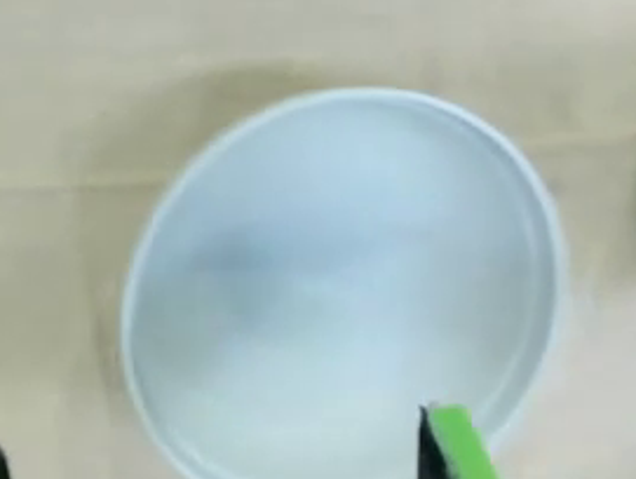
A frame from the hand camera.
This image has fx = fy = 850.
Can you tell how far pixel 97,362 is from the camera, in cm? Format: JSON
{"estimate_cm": 25.4}
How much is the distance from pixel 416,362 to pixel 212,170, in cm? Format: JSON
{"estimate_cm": 9.3}
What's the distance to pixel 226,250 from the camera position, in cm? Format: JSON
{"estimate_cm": 24.7}
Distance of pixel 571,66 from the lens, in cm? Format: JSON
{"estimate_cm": 28.5}
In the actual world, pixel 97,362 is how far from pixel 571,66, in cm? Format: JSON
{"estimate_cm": 18.6}
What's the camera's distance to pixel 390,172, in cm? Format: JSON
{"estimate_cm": 25.6}
